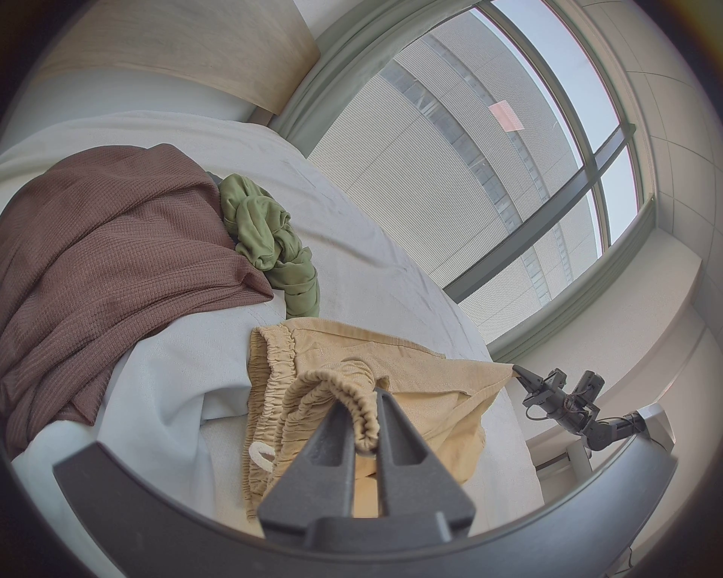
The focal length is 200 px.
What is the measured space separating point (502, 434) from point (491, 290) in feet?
3.69

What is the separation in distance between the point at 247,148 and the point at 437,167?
101.2cm

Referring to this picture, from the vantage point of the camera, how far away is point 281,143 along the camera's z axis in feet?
2.32

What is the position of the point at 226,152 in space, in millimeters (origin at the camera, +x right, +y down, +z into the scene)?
(-313, -318, 339)

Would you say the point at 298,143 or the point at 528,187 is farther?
the point at 528,187

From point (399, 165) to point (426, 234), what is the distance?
462 millimetres

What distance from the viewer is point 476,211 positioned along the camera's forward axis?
1.13 m

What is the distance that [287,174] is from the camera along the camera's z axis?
51.6 cm

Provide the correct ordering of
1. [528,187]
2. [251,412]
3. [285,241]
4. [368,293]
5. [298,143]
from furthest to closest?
[528,187]
[298,143]
[368,293]
[285,241]
[251,412]

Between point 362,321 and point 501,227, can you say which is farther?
point 501,227

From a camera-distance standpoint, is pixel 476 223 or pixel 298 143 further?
pixel 476 223

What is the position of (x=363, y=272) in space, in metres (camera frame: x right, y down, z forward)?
(0.005, -0.041, 0.463)

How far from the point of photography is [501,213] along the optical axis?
44.51 inches

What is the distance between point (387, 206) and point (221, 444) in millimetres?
1212

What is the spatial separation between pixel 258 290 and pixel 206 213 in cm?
9.0

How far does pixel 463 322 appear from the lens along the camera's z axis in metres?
1.10

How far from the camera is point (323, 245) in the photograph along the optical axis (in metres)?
0.40

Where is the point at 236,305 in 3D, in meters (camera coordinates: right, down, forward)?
(-0.098, 0.013, 0.137)

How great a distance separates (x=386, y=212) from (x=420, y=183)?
269mm

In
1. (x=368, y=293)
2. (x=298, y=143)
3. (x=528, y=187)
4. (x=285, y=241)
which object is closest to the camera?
(x=285, y=241)

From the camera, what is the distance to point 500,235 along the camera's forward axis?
3.981 ft

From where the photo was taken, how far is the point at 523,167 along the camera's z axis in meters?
0.94

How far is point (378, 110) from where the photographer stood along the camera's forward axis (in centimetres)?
83.6
